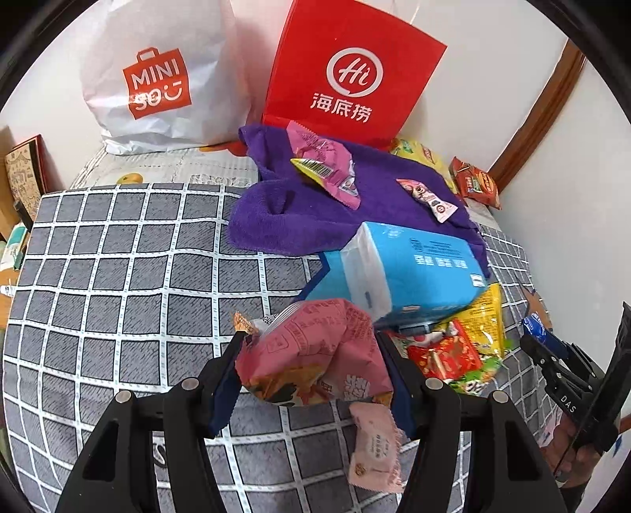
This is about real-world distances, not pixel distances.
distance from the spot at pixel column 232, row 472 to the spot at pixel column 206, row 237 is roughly 19.9 cm
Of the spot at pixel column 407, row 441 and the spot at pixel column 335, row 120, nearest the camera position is the spot at pixel column 407, row 441.
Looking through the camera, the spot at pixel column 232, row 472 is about 11.7 cm away.
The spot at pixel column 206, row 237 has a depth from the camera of 21.2 cm.
